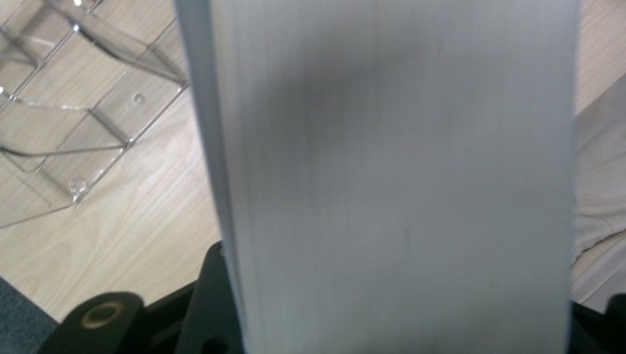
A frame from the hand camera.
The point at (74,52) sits 280 mm from the camera.
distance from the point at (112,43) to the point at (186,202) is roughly 155 mm
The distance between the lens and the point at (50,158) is 292 mm.
